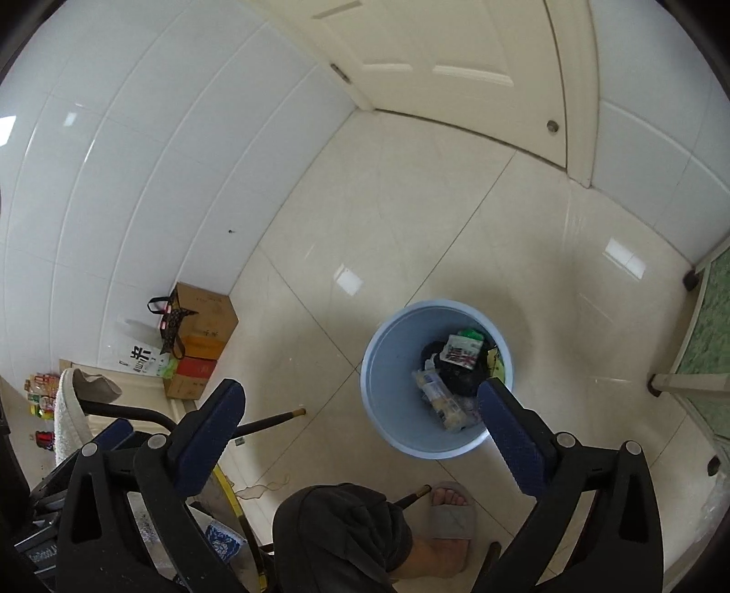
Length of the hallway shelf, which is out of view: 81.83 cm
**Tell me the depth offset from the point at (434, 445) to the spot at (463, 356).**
Approx. 4.2 in.

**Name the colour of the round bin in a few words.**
Light blue

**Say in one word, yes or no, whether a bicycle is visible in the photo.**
No

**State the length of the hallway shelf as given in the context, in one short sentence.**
The hallway shelf is 81.83 cm long.

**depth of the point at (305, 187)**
Approx. 43.3 in.

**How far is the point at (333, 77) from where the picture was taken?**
Approx. 34.1 in.

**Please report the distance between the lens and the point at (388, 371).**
Approx. 19.9 in.

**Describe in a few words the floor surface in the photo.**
Glossy cream tiles

